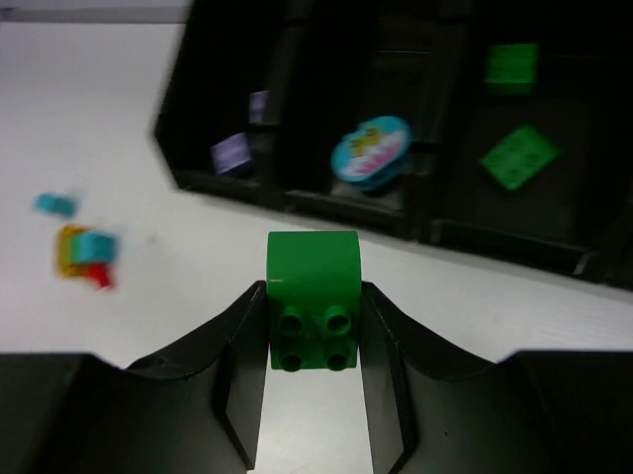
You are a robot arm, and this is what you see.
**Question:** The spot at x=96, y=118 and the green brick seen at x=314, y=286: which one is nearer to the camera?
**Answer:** green brick seen at x=314, y=286

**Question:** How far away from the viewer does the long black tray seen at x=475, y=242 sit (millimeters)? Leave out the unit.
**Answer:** 269

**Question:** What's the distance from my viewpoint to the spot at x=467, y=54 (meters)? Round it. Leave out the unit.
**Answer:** 0.26

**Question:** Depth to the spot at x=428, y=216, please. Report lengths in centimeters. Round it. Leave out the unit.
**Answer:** 27

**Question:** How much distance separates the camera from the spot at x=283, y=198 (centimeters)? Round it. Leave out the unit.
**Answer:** 33

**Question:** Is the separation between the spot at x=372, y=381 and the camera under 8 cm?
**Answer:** no

